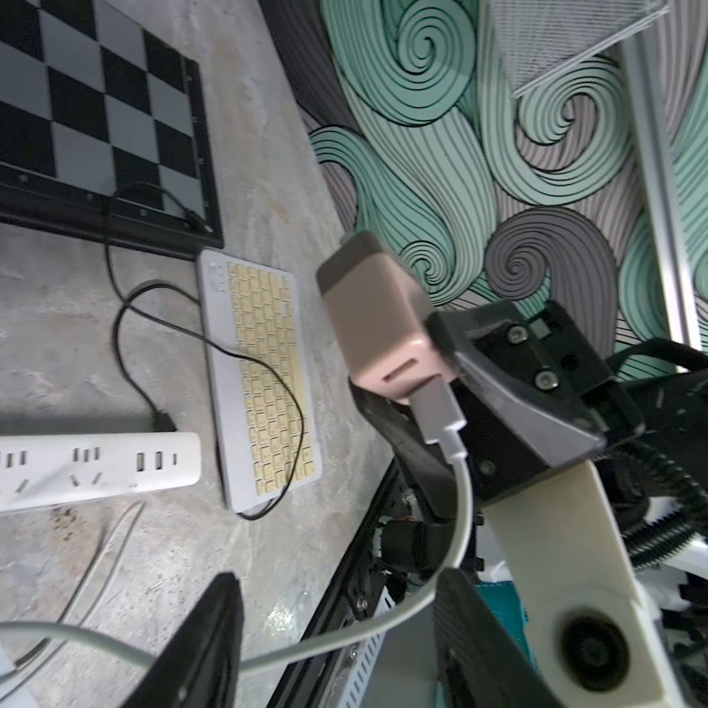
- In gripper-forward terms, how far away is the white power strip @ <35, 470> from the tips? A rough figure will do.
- 0.13m
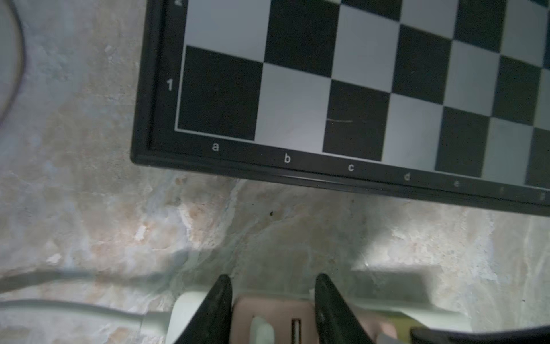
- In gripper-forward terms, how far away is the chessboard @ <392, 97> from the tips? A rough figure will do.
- 0.05m
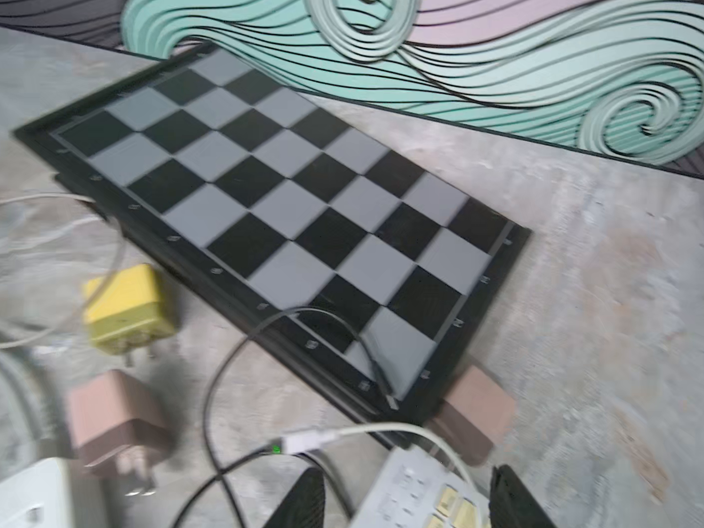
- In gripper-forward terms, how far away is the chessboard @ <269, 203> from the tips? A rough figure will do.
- 0.19m
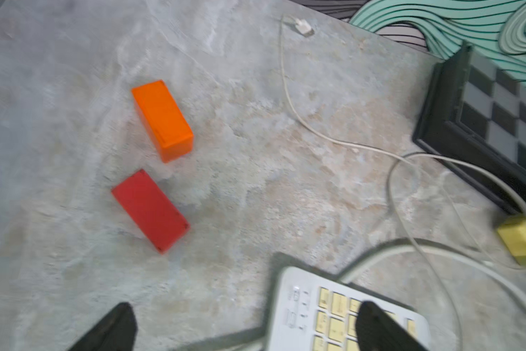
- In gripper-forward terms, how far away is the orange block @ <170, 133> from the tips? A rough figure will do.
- 0.13m
